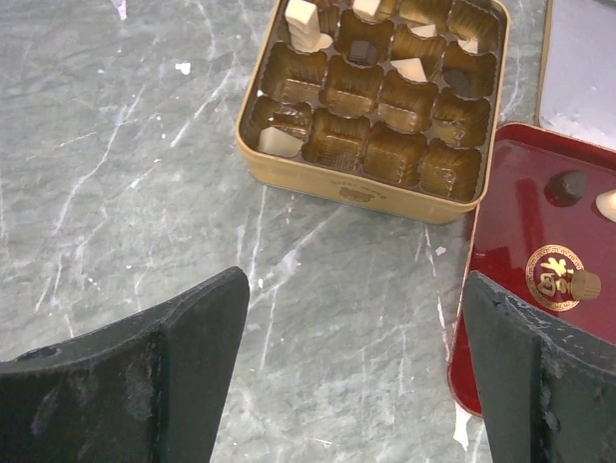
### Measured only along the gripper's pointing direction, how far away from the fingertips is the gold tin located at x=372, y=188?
~13.4 centimeters.

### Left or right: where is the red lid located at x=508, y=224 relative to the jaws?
Right.

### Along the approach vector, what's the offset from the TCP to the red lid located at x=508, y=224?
~15.3 centimeters.

